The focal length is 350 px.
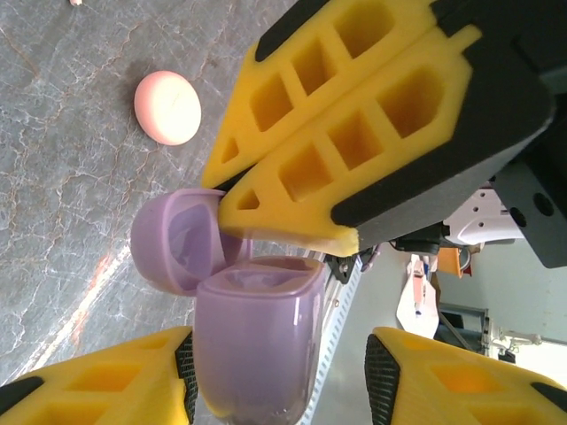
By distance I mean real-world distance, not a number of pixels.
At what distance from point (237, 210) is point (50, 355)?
0.605 feet

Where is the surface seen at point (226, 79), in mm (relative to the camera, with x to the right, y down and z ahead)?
(-46, -117, 302)

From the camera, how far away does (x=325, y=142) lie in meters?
0.07

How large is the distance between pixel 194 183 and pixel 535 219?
0.754 ft

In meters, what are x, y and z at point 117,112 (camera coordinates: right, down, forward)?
(-0.104, -0.065, 0.222)

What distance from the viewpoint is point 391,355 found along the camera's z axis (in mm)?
74

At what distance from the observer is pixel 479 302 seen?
2.86 meters

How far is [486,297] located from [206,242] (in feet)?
10.84

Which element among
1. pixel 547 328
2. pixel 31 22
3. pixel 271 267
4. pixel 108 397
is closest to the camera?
pixel 108 397

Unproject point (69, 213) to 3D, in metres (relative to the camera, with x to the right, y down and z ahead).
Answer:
(-0.122, 0.000, 0.201)

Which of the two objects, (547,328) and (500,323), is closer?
(547,328)

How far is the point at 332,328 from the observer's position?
486 mm

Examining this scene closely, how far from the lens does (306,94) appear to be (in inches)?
3.16

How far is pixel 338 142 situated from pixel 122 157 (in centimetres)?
19.3

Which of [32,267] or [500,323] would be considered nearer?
[32,267]

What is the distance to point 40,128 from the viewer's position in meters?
0.19

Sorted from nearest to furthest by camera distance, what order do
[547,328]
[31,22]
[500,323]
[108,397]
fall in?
1. [108,397]
2. [31,22]
3. [547,328]
4. [500,323]

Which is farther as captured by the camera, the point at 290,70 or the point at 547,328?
the point at 547,328

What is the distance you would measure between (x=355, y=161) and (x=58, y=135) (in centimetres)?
18.8

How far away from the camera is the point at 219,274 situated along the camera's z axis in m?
0.07

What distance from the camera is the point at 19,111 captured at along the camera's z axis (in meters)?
0.18

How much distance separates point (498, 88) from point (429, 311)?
0.94 meters

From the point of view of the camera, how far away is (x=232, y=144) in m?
0.08
